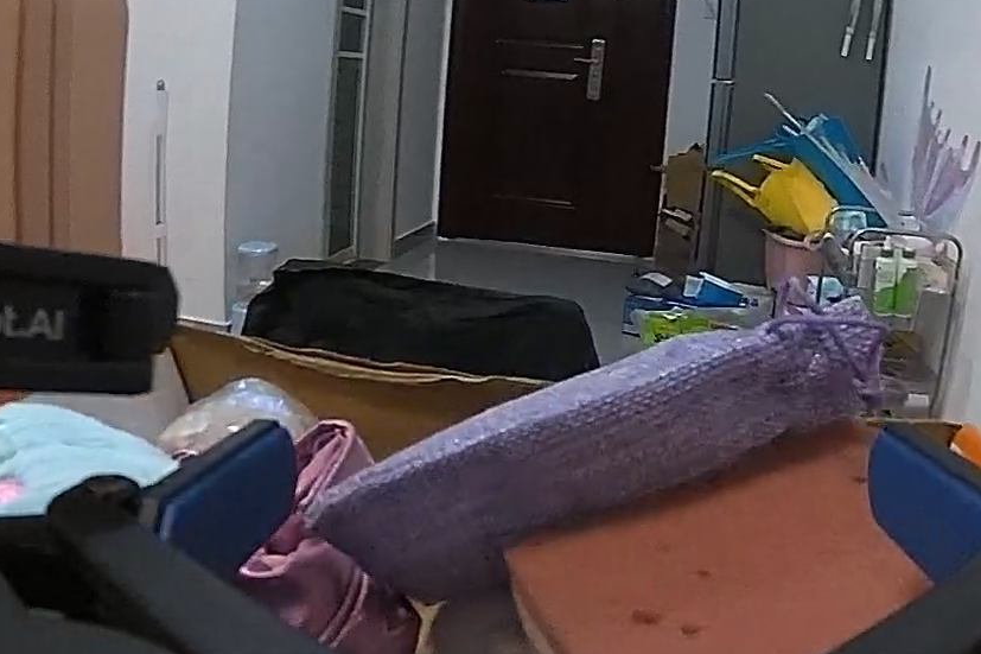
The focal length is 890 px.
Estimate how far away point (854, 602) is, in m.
0.154
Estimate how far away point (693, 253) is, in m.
3.383
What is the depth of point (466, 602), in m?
0.205
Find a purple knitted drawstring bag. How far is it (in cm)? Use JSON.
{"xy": [428, 519], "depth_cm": 18.7}
